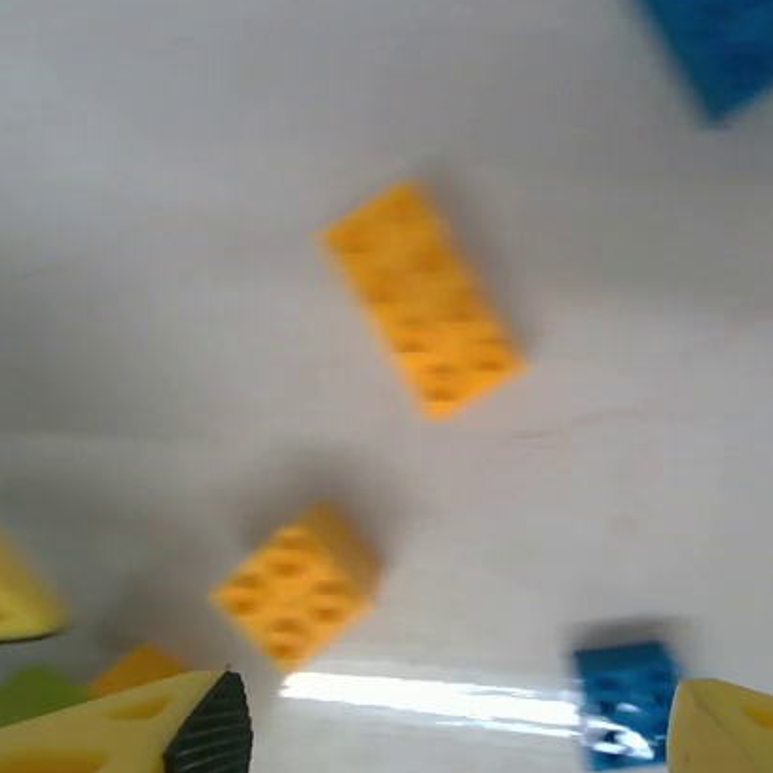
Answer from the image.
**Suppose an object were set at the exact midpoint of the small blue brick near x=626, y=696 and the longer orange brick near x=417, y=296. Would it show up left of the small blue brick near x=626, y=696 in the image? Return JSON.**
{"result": "yes"}

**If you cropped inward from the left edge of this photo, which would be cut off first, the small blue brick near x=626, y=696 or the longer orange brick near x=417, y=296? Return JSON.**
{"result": "the longer orange brick"}

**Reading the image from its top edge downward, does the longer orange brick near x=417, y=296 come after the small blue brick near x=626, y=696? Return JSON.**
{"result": "no"}

